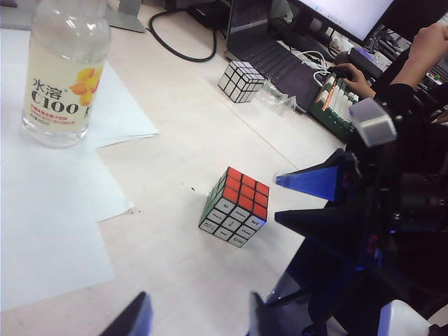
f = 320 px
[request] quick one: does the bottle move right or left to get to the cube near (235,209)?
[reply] Right
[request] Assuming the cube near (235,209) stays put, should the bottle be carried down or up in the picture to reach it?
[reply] Down
